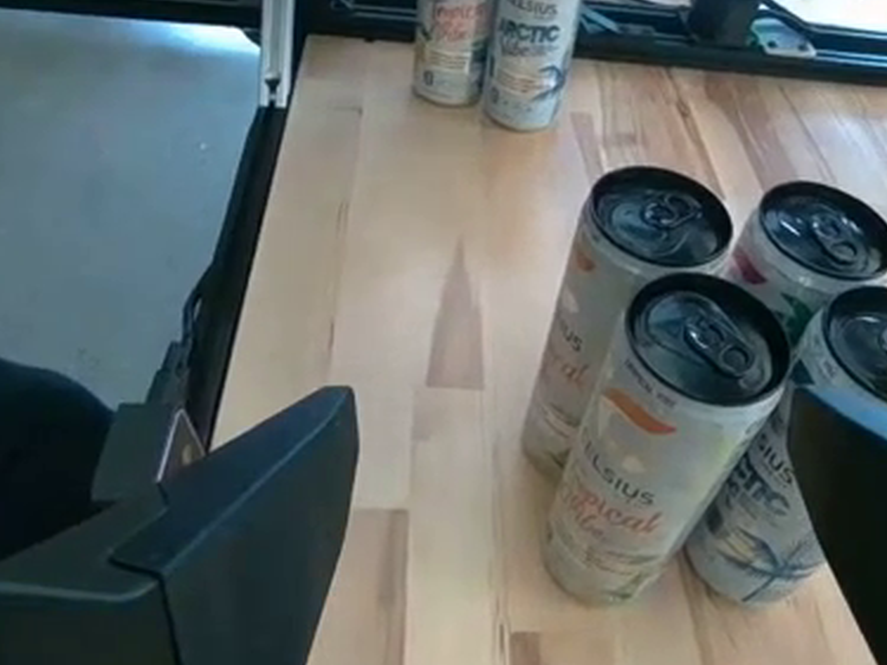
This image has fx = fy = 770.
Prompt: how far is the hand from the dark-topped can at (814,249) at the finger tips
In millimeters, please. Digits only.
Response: 204

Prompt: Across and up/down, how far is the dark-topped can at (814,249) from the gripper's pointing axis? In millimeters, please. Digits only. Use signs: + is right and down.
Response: 101, 32

